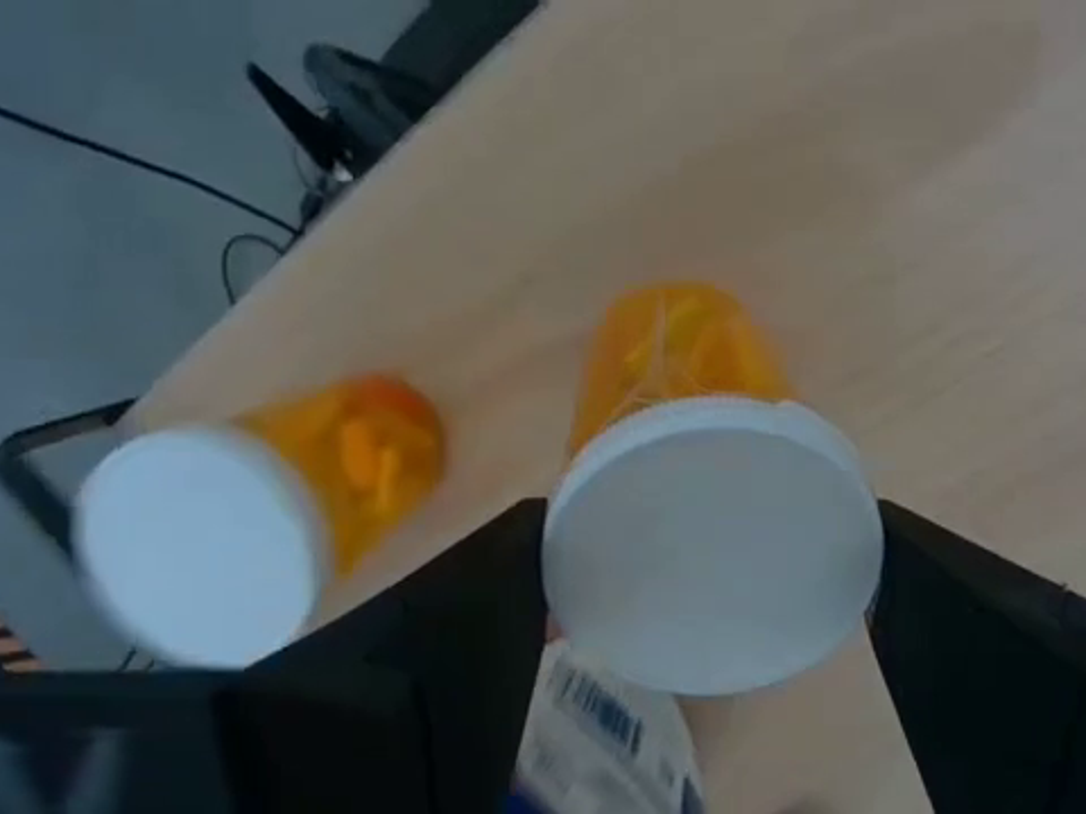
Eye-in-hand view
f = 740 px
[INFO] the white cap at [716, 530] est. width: 42mm
